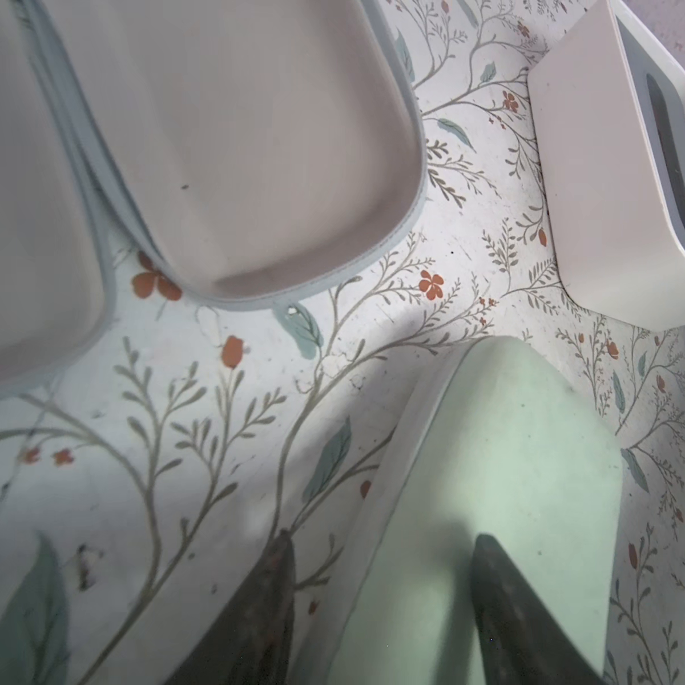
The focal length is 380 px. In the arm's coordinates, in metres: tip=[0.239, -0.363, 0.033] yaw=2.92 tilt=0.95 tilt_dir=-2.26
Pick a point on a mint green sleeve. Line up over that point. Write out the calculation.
Mint green sleeve: at (511, 426)
Going straight down, the gripper lands at: (392, 555)
Offset right in the image ≈ 0.035 m
Offset up in the image ≈ 0.031 m
Image right, in the arm's axes = (cos(yaw), sin(yaw)) = (cos(2.92), sin(2.92)) = (-0.976, 0.220)
Image up, in the arm's axes = (-sin(yaw), cos(yaw)) = (-0.220, -0.976)
Move = offset right * image right + offset up * image up = 0.035 * (-0.976, 0.220) + 0.031 * (-0.220, -0.976) = (-0.041, -0.023) m
Target = tip + move = (0.239, -0.363) + (-0.041, -0.023) = (0.198, -0.386) m
Distance to move = sqrt((-0.041)^2 + (-0.023)^2) = 0.047 m
Lined up before the move (within 0.02 m)? 0.047 >= 0.02, so no
